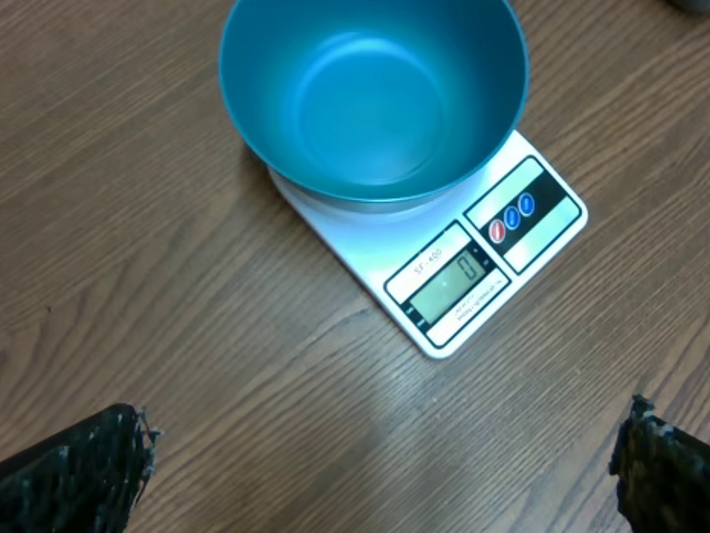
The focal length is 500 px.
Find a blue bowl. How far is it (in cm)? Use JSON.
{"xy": [373, 69], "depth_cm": 33.2}
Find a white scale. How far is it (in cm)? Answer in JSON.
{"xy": [443, 257], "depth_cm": 32.4}
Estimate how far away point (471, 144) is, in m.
0.307
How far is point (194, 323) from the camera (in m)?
0.326
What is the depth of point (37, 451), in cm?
7.2
